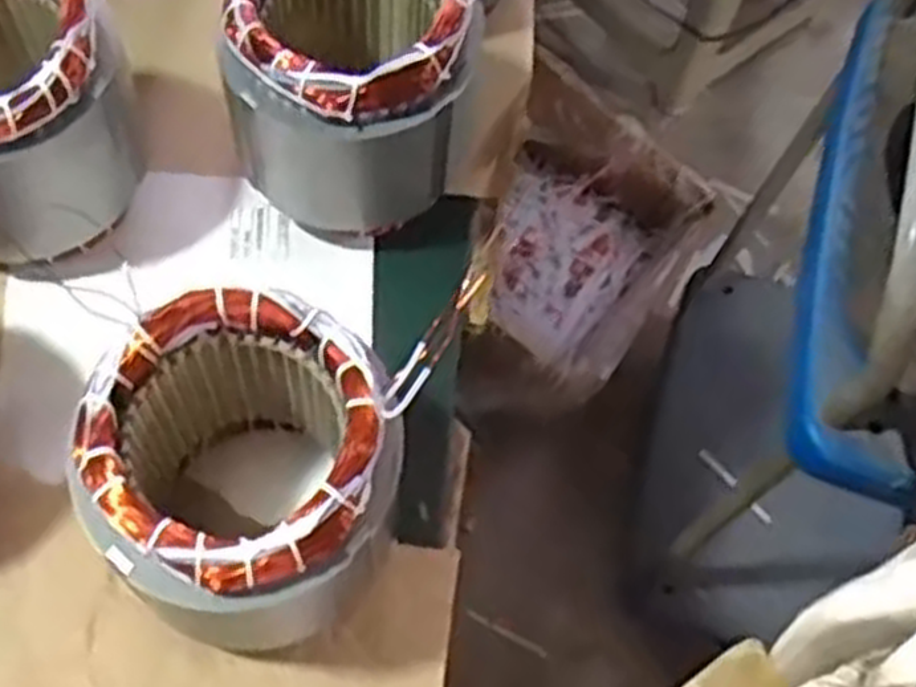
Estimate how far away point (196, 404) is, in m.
0.47
